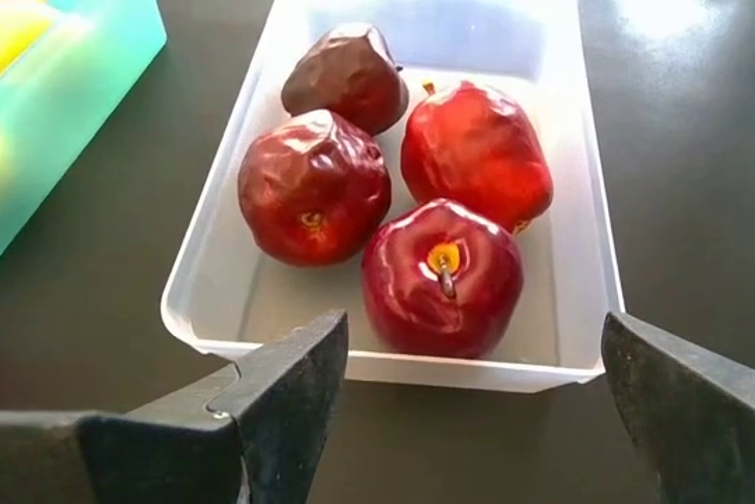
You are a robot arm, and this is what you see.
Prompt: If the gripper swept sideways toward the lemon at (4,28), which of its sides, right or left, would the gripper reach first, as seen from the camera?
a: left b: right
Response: b: right

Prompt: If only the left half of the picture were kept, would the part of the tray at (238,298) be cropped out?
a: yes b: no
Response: b: no

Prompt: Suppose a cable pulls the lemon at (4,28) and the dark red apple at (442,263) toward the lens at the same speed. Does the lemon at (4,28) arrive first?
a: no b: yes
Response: a: no

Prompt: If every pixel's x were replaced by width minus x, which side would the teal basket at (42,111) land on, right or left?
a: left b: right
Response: b: right

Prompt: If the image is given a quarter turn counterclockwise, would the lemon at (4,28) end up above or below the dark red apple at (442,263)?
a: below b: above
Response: a: below

